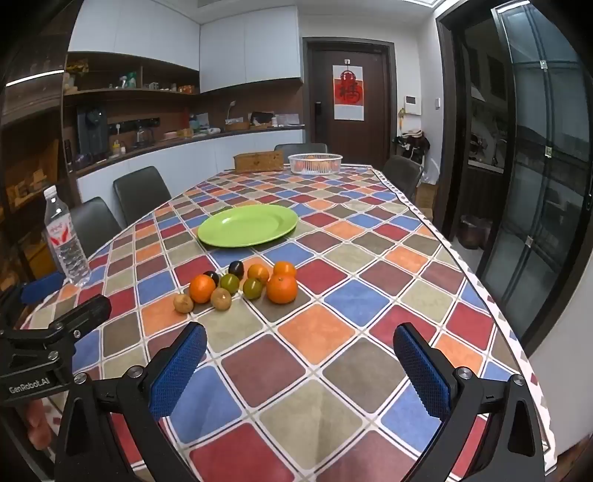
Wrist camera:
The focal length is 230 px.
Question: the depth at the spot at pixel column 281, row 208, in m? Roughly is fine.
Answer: around 0.55m

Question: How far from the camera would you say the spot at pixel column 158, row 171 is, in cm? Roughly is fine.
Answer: around 118cm

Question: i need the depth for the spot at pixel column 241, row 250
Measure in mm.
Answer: around 423mm

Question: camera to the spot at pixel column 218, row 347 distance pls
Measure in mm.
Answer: around 235mm

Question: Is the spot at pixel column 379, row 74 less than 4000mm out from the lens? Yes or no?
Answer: yes

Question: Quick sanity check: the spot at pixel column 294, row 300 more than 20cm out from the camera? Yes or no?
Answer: yes

